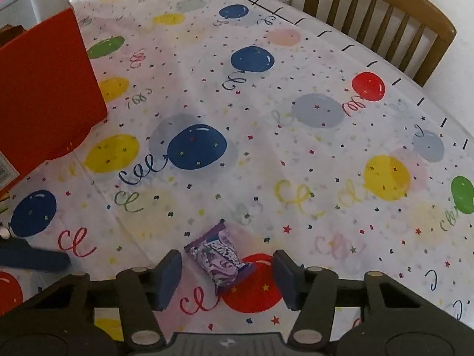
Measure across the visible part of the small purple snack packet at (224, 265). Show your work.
Real size ≈ 3.6 cm
Edge pixels: (203, 234), (237, 283)
Size in the image = √((237 − 203)² + (283 − 234)²) = 60 px
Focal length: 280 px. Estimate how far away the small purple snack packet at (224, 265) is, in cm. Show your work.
Distance from the camera = focal length × real size ÷ size in the image = 280 × 3.6 ÷ 60 = 16.8 cm
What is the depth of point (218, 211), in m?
0.18
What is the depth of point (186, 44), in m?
0.27
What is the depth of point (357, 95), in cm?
24.3
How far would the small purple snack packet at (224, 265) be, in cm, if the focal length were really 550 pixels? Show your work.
Distance from the camera = focal length × real size ÷ size in the image = 550 × 3.6 ÷ 60 = 33.0 cm
